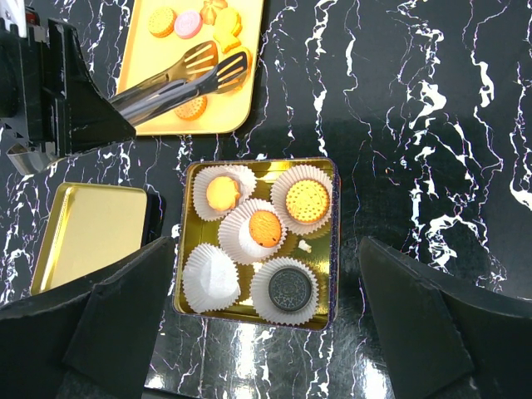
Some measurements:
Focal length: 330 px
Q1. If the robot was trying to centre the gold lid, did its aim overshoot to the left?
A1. no

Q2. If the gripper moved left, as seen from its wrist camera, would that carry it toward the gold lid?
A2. yes

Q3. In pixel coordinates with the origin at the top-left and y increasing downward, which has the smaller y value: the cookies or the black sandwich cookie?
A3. the cookies

